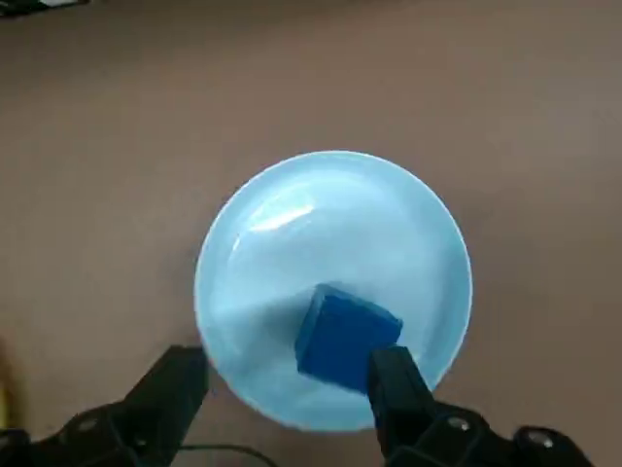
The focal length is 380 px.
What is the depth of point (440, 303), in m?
0.27
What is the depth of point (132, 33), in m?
0.26
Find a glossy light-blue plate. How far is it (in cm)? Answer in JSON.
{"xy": [341, 213], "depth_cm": 26.5}
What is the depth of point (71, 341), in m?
0.25
